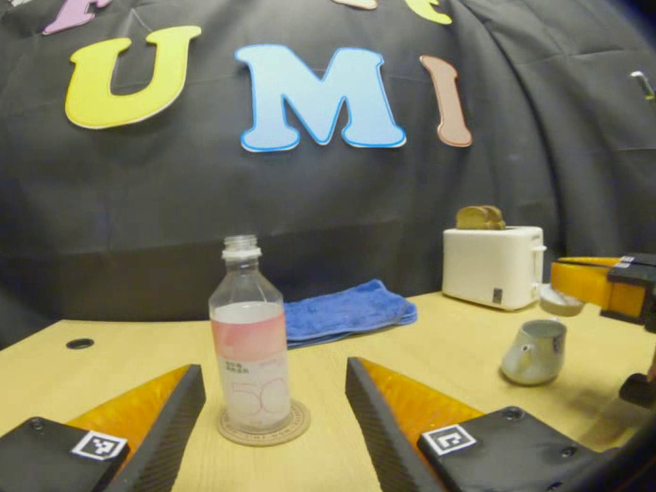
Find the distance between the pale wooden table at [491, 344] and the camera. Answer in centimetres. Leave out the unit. 42.2
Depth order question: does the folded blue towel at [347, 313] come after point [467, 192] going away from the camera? no
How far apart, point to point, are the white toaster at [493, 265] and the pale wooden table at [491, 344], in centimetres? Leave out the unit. 21.3
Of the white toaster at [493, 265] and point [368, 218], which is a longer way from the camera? point [368, 218]
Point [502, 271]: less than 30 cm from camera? no
